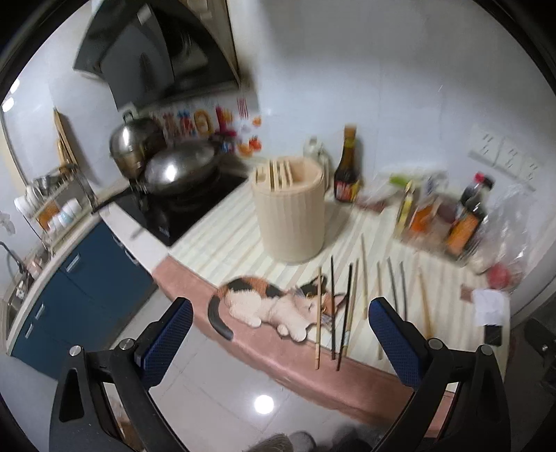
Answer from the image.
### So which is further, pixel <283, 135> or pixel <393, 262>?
pixel <283, 135>

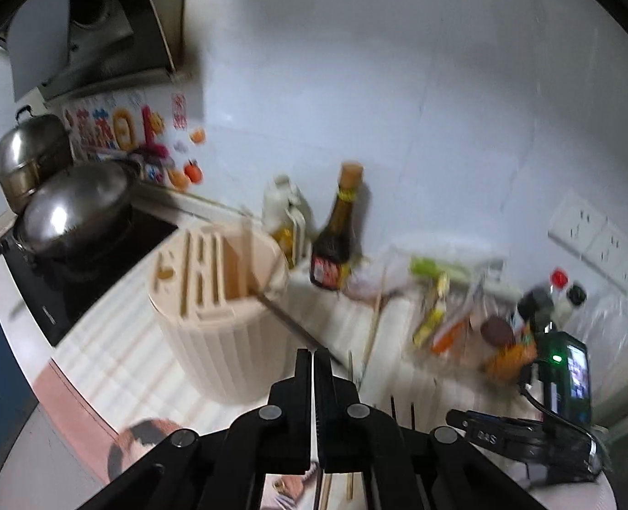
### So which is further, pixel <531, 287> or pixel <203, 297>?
pixel <531, 287>

